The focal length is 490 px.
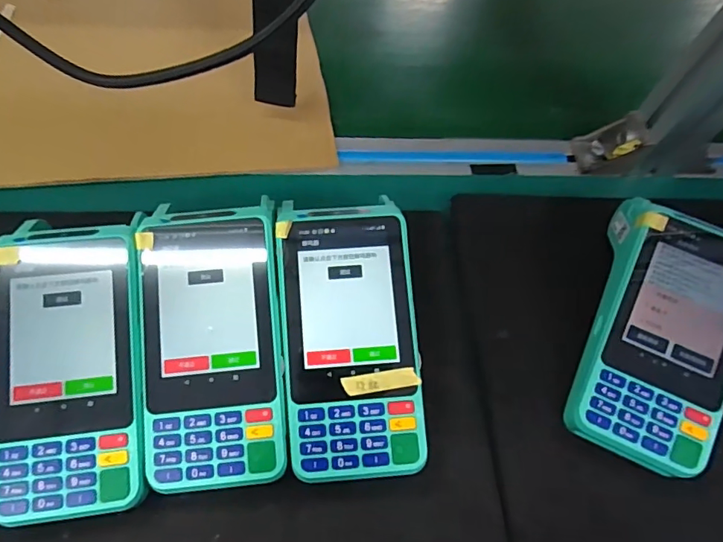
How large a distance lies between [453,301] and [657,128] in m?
0.219

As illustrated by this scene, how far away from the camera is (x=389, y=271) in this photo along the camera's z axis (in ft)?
0.927

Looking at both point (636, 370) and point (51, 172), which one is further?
point (51, 172)

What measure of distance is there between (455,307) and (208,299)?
0.159m

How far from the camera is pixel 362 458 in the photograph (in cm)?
26.0

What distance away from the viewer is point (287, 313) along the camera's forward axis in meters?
0.271

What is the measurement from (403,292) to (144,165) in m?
0.236

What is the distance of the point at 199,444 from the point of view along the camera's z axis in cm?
25.2

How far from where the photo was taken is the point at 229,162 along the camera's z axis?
38.7 centimetres

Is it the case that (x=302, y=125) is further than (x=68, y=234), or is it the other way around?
(x=302, y=125)

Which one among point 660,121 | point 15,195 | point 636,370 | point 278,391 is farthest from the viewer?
point 660,121

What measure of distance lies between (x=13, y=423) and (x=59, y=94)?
287mm

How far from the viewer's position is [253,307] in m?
0.269

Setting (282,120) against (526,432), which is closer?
(526,432)

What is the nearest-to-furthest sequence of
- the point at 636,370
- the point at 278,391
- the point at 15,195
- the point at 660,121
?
the point at 278,391 → the point at 636,370 → the point at 15,195 → the point at 660,121

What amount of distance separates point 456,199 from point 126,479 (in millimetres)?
285

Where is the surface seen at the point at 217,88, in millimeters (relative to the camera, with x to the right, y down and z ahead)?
(-126, -159, 423)

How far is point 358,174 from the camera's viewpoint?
386 millimetres

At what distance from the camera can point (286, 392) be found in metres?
0.263

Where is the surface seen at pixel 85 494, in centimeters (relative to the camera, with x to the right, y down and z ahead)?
(-13.9, 11.2, 24.0)

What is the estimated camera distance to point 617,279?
317mm

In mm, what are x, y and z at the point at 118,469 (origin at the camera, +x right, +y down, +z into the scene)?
(-124, 101, 244)

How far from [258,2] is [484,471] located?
326mm
